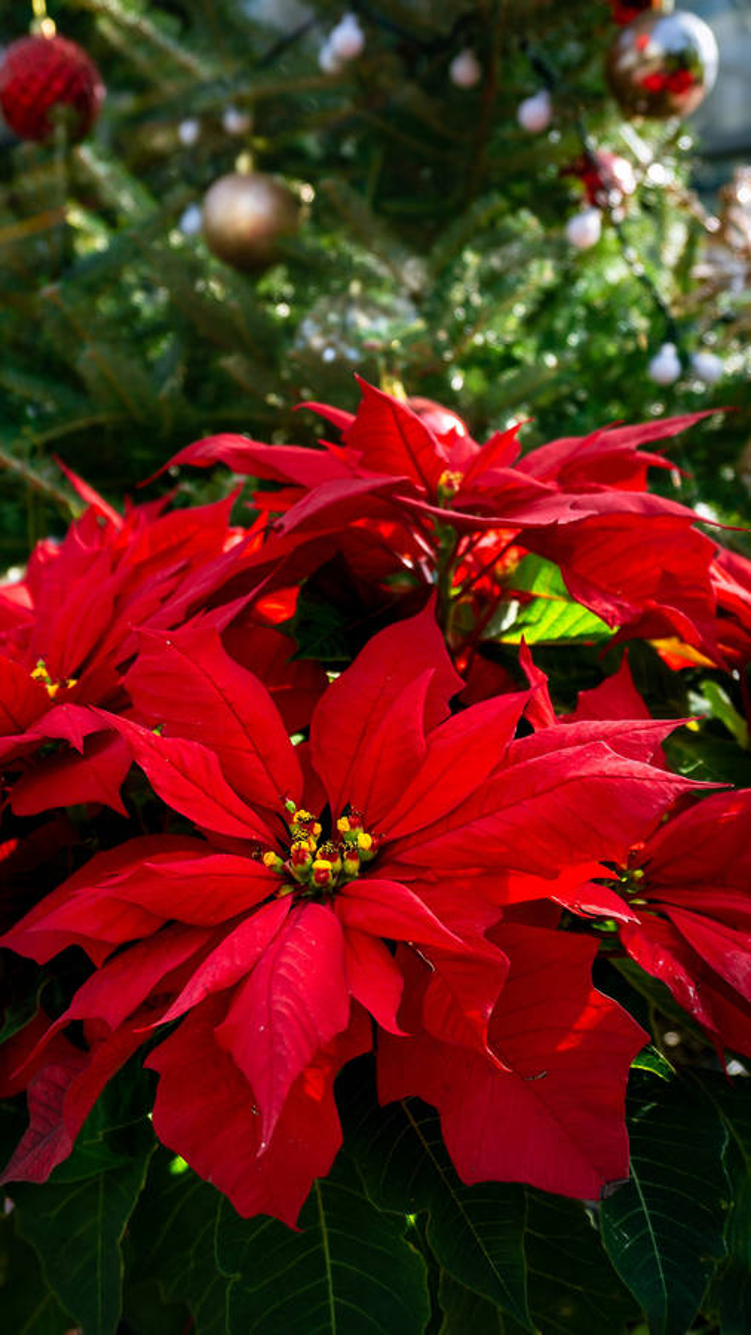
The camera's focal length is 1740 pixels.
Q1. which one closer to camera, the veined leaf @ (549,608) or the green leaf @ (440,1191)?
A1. The green leaf.

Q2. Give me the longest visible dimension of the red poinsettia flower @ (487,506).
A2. About 23.2 cm.

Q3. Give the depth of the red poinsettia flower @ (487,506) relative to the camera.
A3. About 74.7 cm.

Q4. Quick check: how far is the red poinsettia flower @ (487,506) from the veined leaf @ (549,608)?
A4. About 8.7 cm.

